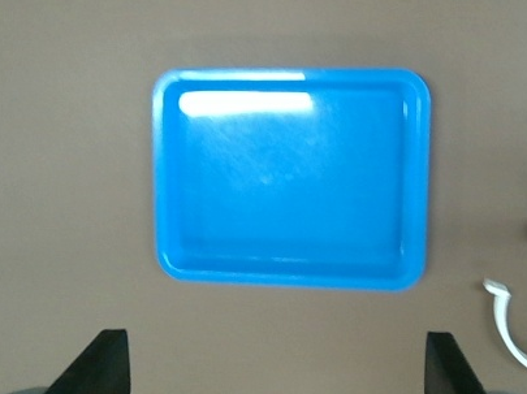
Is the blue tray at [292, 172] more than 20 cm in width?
yes
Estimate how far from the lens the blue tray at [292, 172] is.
Depth: 630 mm.
